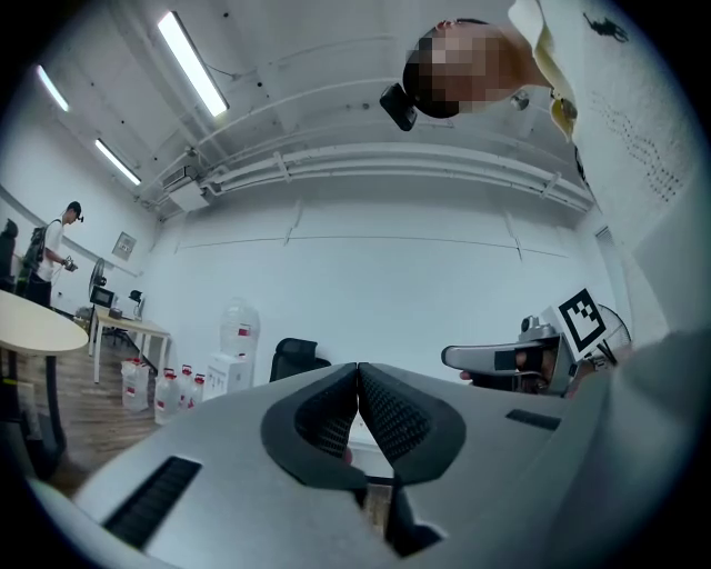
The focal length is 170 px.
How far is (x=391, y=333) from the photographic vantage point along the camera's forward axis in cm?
137.2

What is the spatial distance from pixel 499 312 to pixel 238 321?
2446 millimetres

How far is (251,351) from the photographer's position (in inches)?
56.47

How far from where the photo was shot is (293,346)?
4.155 ft

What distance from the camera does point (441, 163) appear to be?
143.5cm

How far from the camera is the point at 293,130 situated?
1.833m

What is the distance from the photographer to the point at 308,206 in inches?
83.82

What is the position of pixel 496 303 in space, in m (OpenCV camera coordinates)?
(1.353, 0.214, 1.319)

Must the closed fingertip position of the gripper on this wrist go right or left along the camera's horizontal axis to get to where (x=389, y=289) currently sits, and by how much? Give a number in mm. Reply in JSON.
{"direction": "right", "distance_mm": 311}

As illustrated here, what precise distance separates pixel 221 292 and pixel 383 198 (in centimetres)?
240.3

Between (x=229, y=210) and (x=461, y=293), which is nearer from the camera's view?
(x=461, y=293)

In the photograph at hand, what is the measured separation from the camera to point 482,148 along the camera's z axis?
5.576ft

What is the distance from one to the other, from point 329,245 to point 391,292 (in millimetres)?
853

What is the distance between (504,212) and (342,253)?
2.225 metres

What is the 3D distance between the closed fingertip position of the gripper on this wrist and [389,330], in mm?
1357

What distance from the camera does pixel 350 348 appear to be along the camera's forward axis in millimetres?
1371

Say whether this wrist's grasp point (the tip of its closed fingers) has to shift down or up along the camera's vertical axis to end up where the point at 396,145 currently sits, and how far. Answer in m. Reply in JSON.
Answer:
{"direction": "up", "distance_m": 1.418}

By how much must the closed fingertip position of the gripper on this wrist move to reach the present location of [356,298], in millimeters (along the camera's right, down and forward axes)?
(3, 101, 1423)

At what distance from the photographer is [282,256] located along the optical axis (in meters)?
1.843

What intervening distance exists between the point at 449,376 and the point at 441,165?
204.4cm

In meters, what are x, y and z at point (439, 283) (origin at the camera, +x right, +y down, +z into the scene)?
(0.796, 0.021, 1.478)

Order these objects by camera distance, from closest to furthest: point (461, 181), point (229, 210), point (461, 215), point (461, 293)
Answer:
point (461, 293) < point (461, 215) < point (461, 181) < point (229, 210)

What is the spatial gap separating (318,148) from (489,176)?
1895mm

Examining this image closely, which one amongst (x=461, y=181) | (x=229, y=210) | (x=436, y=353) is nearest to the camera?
(x=436, y=353)

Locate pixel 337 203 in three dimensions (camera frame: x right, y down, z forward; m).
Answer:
(-0.231, -1.019, 2.063)

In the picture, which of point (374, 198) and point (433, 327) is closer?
point (433, 327)

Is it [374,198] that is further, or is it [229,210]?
[229,210]
